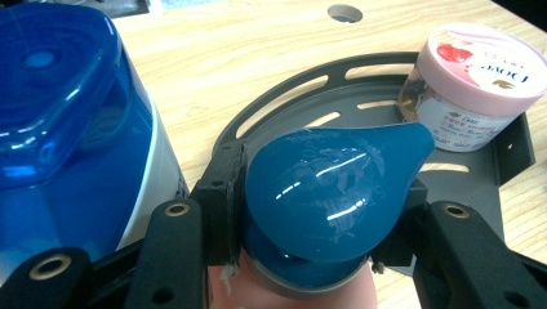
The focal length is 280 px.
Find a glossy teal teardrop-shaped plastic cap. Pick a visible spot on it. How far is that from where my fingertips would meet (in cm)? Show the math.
Where the fingertips would meet: at (299, 170), depth ≈ 11.2 cm
Glossy teal teardrop-shaped plastic cap: at (333, 193), depth ≈ 7.2 cm
Forward = object depth - fingertip depth = 7.2 - 11.2 = -4.0 cm
Right of the fingertips ≈ 0.5 cm
Down from the fingertips ≈ 0.4 cm
Straight-line distance = sqrt(forward^2 + right^2 + down^2) = sqrt((-4.0)^2 + 0.5^2 + 0.4^2) = 4.1 cm
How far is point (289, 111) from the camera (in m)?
0.27
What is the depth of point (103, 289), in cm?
6.2
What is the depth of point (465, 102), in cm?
21.0
